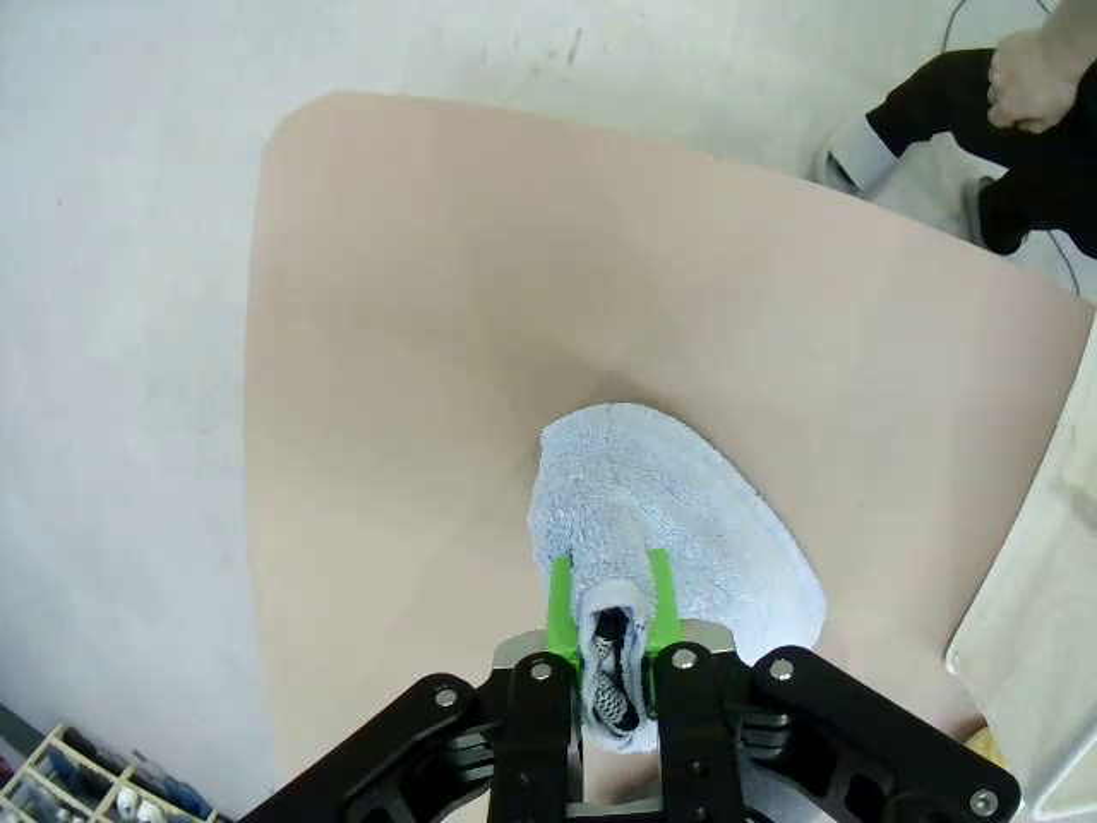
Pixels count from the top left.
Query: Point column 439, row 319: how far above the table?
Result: Approximately 0 millimeters.
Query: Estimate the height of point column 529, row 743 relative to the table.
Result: Approximately 220 millimeters.
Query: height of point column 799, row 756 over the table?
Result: Approximately 212 millimeters.
